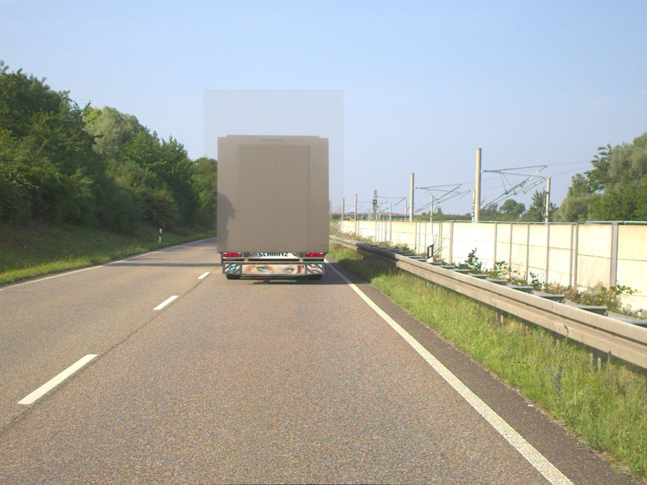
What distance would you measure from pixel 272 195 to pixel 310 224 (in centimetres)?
106

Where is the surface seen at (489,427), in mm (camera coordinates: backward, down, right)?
(-10044, 1330, 1201)

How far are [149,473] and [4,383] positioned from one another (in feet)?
15.3

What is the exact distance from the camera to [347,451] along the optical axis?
29.5 ft

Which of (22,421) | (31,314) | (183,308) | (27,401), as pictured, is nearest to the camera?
(22,421)

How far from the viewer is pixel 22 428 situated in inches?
387

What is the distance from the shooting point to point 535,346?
48.0ft

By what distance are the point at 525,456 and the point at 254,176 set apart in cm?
2231

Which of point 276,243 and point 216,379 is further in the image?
point 276,243

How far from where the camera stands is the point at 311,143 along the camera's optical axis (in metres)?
30.9

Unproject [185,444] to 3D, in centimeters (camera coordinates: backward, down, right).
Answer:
(-922, 134, -92)

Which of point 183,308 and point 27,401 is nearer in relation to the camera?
point 27,401

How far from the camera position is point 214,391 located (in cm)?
1204

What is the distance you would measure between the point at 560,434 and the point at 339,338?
25.4 feet

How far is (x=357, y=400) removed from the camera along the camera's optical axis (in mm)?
11684

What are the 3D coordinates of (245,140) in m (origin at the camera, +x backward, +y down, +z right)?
(-30.85, -2.26, -1.73)

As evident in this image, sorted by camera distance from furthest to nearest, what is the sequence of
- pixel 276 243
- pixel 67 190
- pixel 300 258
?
pixel 67 190 > pixel 276 243 > pixel 300 258

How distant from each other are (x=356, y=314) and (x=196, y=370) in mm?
8184

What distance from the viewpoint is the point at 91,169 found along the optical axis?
74.8 meters

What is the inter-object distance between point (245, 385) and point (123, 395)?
120 cm

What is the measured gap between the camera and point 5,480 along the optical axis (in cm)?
788

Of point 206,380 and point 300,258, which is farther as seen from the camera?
point 300,258

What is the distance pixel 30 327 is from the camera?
60.1 feet
